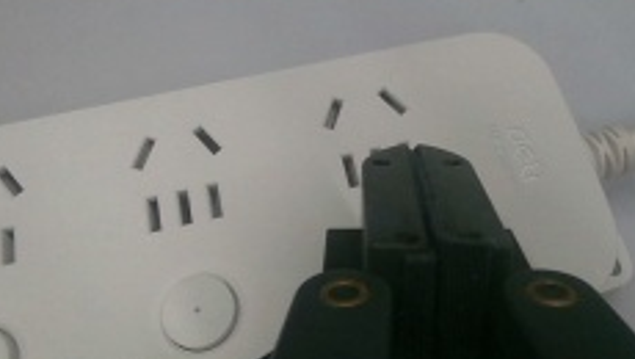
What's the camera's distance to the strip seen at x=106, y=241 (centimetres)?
12.5 cm
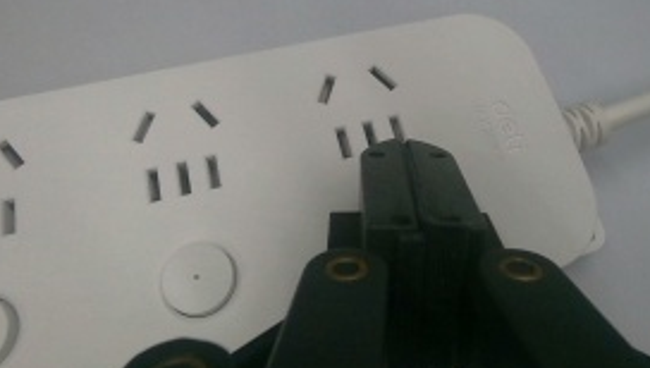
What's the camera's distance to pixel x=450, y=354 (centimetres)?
7.5 cm
